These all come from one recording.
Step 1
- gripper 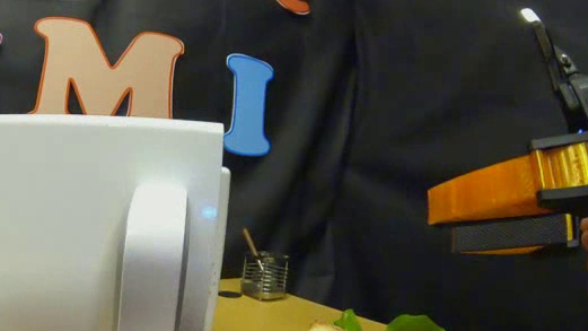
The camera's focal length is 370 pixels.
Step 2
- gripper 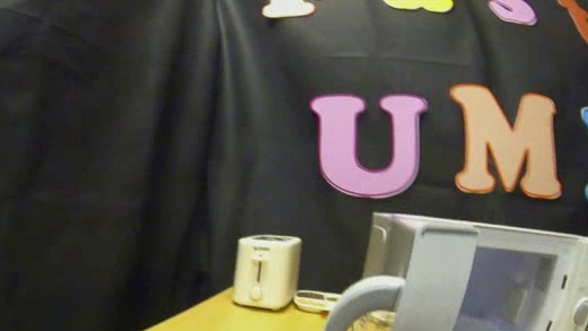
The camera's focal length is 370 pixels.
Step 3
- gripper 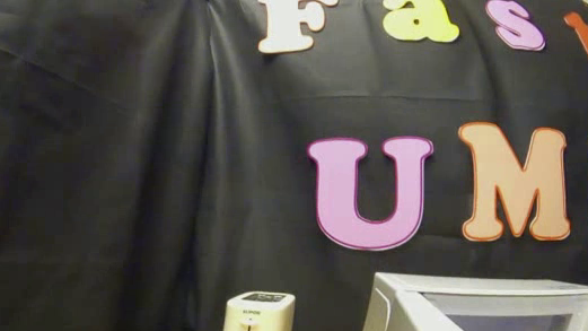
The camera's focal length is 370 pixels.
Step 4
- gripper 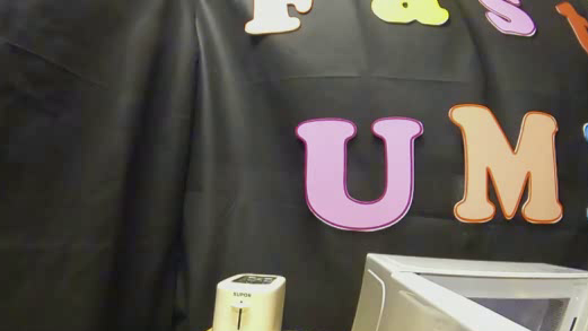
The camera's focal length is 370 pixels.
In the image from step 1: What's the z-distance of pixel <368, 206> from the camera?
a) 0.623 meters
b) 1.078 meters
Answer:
b) 1.078 meters
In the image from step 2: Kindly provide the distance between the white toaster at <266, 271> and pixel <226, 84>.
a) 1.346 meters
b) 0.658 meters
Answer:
b) 0.658 meters
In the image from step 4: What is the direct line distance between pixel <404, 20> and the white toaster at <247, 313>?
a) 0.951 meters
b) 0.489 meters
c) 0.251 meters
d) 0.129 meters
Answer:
a) 0.951 meters
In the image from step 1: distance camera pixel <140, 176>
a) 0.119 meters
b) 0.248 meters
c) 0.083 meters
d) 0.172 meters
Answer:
a) 0.119 meters
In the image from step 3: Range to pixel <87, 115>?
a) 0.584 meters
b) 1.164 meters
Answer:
a) 0.584 meters
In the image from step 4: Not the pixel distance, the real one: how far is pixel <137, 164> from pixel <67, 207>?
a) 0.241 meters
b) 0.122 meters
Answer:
a) 0.241 meters
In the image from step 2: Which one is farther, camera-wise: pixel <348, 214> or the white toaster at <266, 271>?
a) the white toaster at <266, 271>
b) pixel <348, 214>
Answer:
b) pixel <348, 214>
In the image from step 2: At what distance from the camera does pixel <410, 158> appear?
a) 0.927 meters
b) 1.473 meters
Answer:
a) 0.927 meters
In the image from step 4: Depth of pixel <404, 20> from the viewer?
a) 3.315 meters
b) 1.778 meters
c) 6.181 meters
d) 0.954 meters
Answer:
d) 0.954 meters
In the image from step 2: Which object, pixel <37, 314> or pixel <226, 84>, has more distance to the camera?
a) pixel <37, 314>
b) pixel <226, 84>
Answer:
b) pixel <226, 84>
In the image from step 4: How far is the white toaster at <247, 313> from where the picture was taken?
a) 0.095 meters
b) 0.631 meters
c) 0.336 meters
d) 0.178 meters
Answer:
b) 0.631 meters
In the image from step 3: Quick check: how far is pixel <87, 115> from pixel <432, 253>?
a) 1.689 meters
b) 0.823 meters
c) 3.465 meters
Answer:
b) 0.823 meters
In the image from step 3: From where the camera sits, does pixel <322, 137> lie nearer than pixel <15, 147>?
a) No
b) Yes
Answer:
a) No
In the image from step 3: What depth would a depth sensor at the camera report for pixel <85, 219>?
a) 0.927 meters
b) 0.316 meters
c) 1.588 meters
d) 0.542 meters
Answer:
d) 0.542 meters
